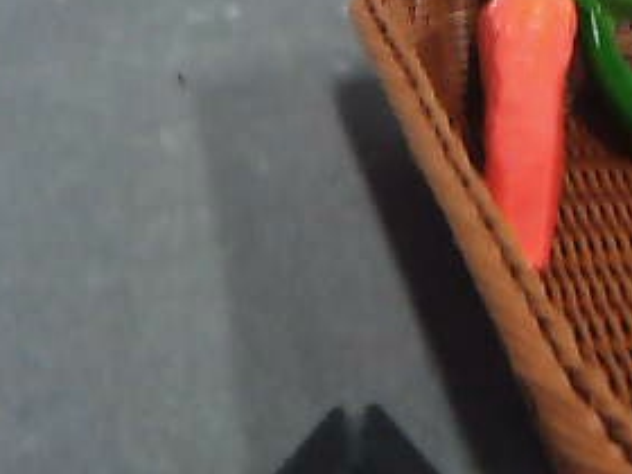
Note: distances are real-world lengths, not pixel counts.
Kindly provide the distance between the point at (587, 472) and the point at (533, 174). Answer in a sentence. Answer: The distance separating the point at (587, 472) and the point at (533, 174) is roughly 6 inches.
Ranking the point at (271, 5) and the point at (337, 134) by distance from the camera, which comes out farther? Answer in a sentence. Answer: Between the point at (271, 5) and the point at (337, 134), the object deeper in the scene is the point at (271, 5).
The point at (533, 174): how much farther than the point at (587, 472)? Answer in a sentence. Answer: The distance from the camera to the point at (533, 174) minus the distance to the point at (587, 472) comes out to 5 inches.
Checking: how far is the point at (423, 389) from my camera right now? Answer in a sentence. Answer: In camera coordinates, the point at (423, 389) has a depth of 12 inches.
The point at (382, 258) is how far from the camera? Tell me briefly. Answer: The depth of the point at (382, 258) is 14 inches.
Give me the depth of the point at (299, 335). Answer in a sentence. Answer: From the look of it, the point at (299, 335) is 13 inches from the camera.
